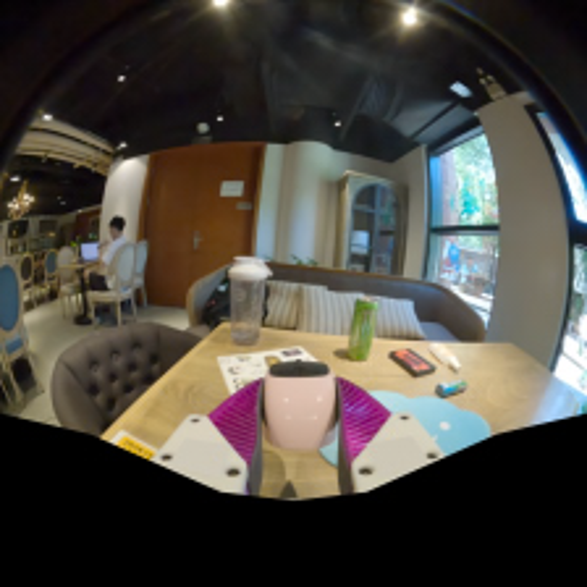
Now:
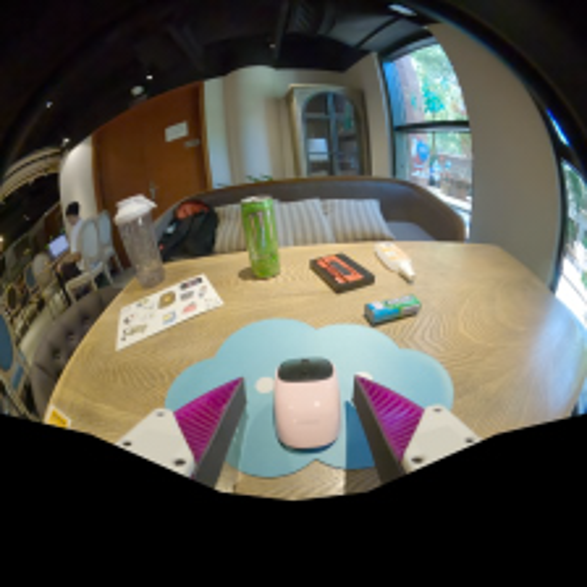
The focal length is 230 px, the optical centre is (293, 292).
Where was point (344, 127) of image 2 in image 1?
[384, 221]
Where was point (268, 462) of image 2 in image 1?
hidden
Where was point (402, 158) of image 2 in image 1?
[434, 259]
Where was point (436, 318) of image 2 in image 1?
[475, 393]
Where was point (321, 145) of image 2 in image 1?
[363, 238]
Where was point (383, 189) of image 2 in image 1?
[418, 291]
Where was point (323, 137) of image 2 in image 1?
[367, 231]
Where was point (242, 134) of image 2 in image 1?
[293, 212]
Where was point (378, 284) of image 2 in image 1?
[437, 372]
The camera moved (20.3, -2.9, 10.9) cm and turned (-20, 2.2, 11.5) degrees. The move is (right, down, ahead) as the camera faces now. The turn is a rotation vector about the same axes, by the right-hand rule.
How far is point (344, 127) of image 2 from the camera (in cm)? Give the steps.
Match in image 1: (384, 221)
Lens distortion: too large to triangulate
Estimated depth ≈ 209.1 cm
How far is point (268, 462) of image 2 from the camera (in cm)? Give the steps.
Match in image 1: hidden, so can't triangulate
Estimated depth ≈ 15.8 cm
